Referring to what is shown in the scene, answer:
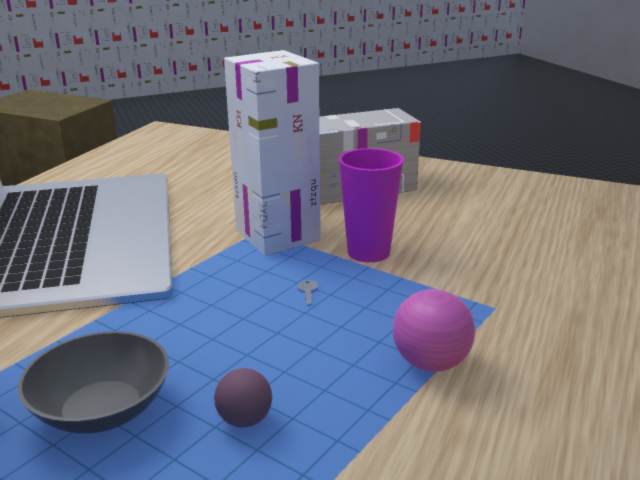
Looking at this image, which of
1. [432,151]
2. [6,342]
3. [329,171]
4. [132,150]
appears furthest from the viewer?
[432,151]

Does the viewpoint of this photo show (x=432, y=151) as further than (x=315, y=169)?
Yes

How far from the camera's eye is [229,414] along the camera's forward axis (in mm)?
504

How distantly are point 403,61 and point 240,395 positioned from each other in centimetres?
401.1

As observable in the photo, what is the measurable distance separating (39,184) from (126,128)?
7.869 ft

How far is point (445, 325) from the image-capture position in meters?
0.55

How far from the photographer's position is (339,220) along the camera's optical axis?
2.791ft

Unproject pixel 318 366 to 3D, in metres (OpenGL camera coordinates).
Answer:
(-0.001, -0.106, -0.591)

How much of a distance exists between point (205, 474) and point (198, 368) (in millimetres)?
122

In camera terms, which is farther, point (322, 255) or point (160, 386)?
point (322, 255)

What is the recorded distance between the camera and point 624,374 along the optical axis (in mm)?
578

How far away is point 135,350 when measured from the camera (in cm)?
57.3

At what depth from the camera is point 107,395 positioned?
21.77 inches

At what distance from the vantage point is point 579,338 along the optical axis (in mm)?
624

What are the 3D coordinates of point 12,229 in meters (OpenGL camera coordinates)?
(-0.350, 0.012, -0.805)

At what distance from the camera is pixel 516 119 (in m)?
3.30

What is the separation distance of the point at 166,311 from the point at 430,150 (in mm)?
2374
